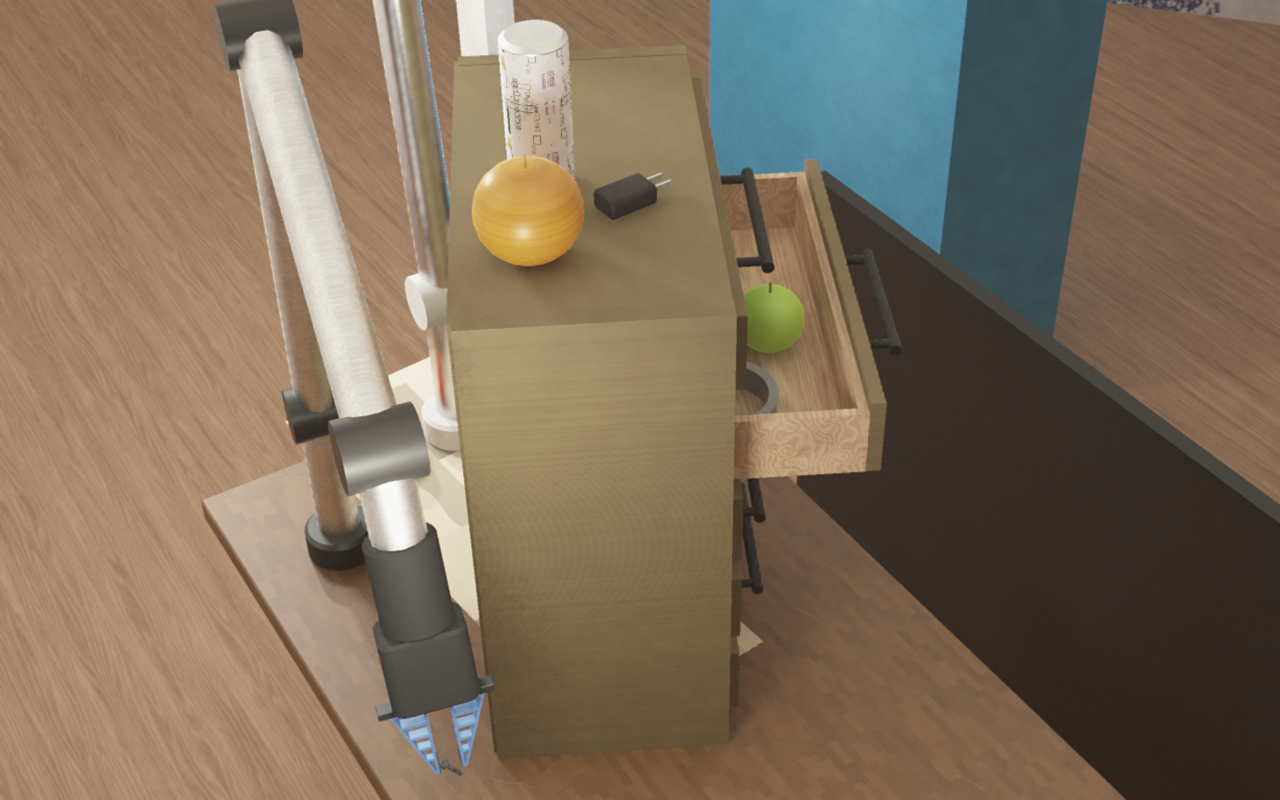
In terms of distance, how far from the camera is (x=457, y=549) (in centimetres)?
175.6

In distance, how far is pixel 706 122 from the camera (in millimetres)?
1508

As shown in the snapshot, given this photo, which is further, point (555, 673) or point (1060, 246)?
point (1060, 246)

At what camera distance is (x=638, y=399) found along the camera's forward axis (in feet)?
4.257

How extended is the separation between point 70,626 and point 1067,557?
1513mm

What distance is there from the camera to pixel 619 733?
153.5 cm

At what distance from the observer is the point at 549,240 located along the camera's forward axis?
4.162 ft

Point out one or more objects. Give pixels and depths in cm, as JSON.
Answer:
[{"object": "plug", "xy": [628, 194], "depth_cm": 135.1}]

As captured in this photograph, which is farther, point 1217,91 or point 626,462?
point 1217,91

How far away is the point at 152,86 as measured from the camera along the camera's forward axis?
12.812 ft

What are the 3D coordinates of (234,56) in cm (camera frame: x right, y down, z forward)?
(-31.2, -26.4, 133.1)

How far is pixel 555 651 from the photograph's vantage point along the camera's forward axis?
4.801 feet

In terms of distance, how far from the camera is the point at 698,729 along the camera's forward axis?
1539 millimetres

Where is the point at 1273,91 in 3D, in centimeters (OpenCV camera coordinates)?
(138.5, -67.4, 378.8)

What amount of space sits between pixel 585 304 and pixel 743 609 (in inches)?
20.34

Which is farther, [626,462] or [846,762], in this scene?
[846,762]

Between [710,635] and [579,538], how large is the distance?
0.161 m

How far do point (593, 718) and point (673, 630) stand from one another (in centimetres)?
12.7
